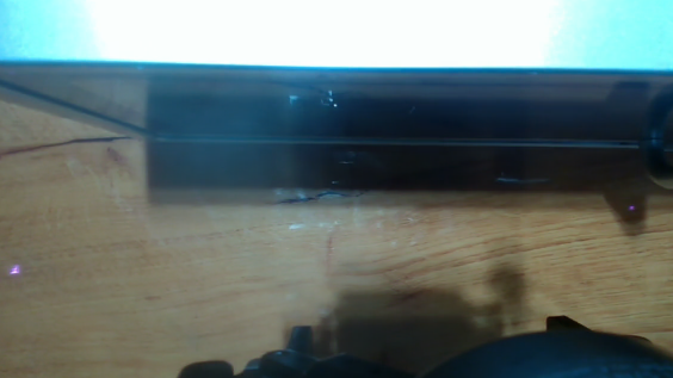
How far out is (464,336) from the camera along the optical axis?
0.422 m

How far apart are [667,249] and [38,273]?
490mm

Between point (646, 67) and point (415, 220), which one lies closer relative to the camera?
point (646, 67)

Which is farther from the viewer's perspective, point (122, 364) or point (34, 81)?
point (122, 364)

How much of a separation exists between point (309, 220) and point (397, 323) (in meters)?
0.107

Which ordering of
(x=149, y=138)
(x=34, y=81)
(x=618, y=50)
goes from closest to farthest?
(x=618, y=50) → (x=34, y=81) → (x=149, y=138)

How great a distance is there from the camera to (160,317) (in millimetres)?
420

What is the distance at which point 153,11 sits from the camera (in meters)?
0.155

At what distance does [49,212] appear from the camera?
0.420 metres

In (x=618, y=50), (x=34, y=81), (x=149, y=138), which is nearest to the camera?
(x=618, y=50)

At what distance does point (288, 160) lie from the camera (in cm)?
42.1

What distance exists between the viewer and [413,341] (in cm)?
42.2

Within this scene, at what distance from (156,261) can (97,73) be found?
276mm

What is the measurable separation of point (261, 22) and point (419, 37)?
0.147 ft

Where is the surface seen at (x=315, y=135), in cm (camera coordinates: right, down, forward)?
(-1.5, -4.0, 40.0)

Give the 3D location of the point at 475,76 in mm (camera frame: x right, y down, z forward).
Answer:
(41, -33, 160)

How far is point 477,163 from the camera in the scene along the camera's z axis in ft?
1.384

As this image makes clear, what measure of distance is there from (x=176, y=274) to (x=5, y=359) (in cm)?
15.0

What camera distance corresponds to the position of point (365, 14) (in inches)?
6.06

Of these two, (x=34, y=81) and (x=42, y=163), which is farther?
(x=42, y=163)

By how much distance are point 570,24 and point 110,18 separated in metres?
0.131

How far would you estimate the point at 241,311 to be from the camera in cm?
42.1

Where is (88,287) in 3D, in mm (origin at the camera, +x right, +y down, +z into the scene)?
(-193, 77, 420)
